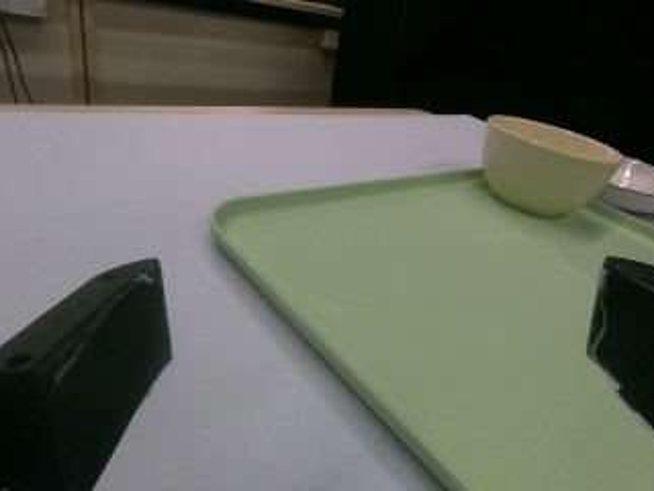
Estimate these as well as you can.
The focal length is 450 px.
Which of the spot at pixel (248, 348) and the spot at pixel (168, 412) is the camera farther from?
The spot at pixel (248, 348).
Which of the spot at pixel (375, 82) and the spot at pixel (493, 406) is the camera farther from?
The spot at pixel (375, 82).
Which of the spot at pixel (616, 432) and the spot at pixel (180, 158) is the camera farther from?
The spot at pixel (180, 158).
